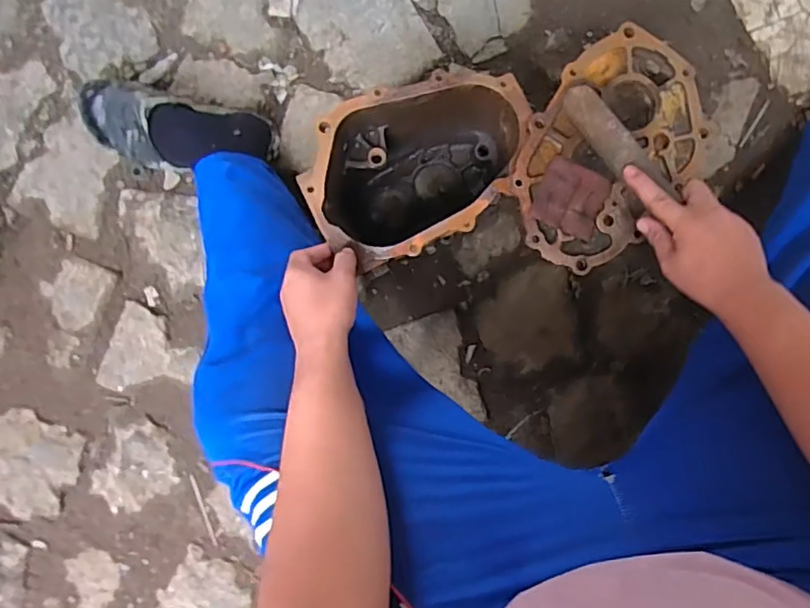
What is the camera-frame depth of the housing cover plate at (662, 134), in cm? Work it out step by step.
Edges: (681, 55), (525, 244)
True size across the line of sight ≈ 28.7 cm
Apparent size = √((681 - 525)² + (244 - 55)²) = 245 px
Focal length ≈ 580 px
Depth = focal length · true size / apparent size = 580 · 28.7 / 245 = 67.9 cm
